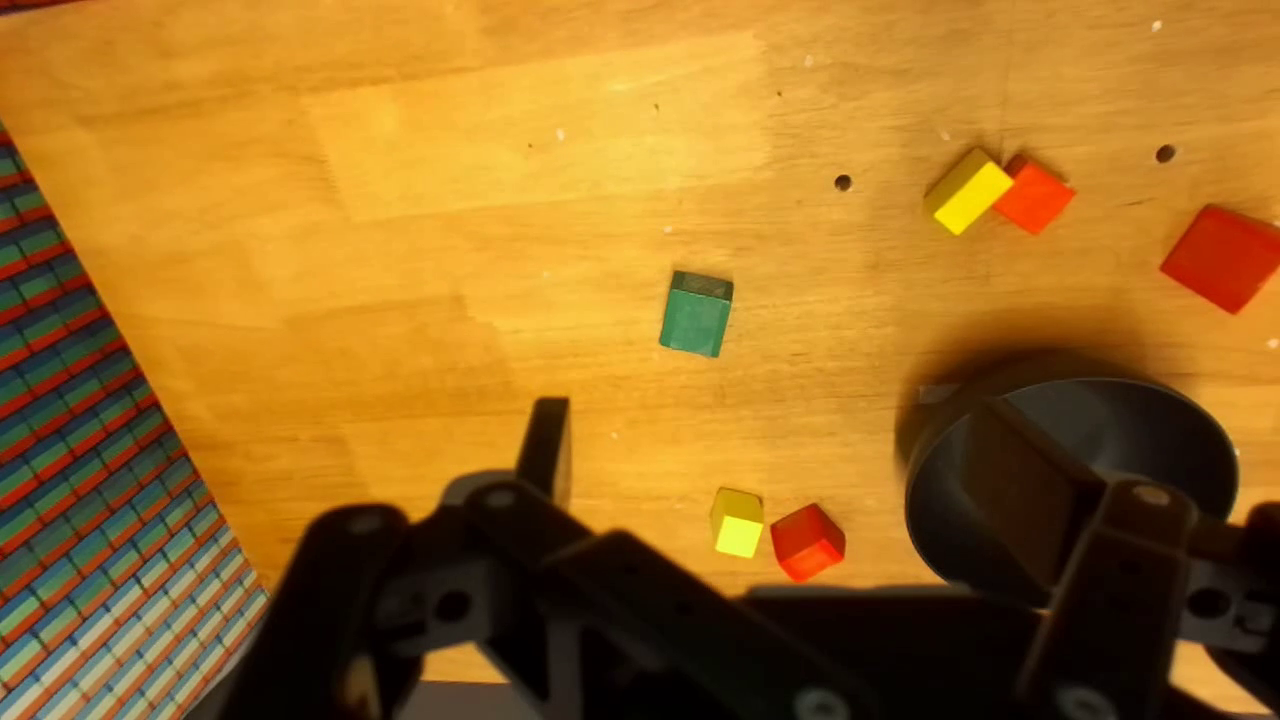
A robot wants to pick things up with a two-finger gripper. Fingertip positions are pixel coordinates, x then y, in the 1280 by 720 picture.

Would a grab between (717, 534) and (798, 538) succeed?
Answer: No

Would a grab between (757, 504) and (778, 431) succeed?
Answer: No

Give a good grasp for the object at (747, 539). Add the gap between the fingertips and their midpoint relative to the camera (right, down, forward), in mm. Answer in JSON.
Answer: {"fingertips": [[698, 505], [772, 522]], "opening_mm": 55, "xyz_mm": [67, 109, 532]}

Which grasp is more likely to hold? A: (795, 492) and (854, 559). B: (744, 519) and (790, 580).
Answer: A

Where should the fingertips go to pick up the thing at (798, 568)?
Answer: [[761, 559], [854, 506]]

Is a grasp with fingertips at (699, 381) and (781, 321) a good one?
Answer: No

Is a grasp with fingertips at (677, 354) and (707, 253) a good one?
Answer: Yes

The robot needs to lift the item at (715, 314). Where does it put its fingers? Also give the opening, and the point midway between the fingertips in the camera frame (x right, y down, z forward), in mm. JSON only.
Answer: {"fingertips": [[651, 298], [743, 317]], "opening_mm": 58, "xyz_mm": [34, -35, 452]}

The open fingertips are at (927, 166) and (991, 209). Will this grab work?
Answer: Yes

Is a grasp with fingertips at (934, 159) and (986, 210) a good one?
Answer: Yes

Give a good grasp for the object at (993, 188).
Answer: [[916, 169], [1008, 201]]

